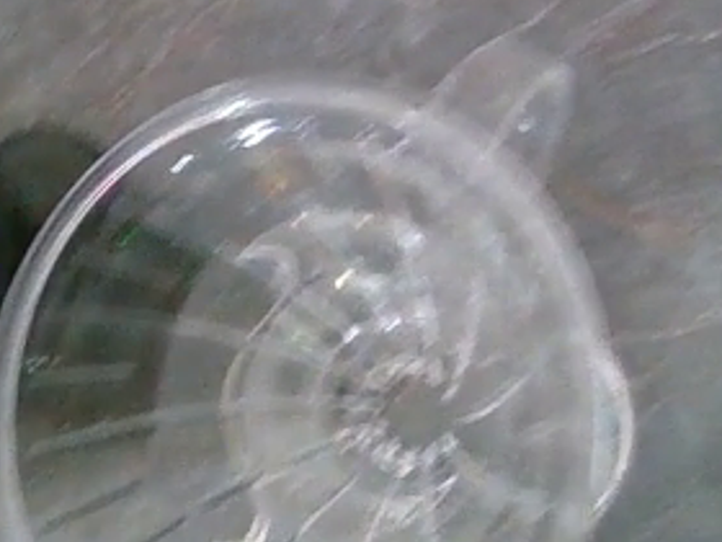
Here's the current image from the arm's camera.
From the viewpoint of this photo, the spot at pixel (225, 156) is 17.8 cm away.
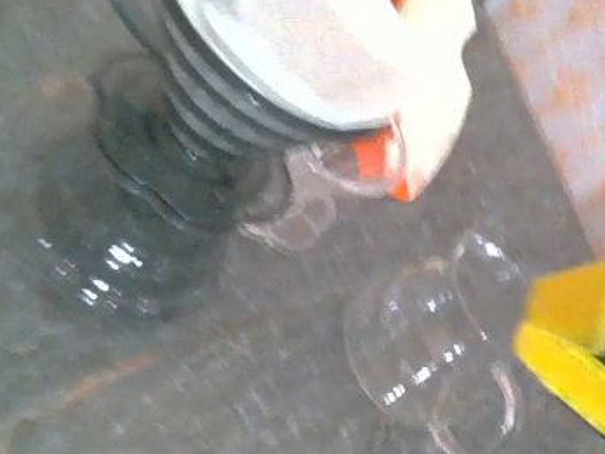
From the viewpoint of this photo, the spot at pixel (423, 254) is 53.5 cm away.
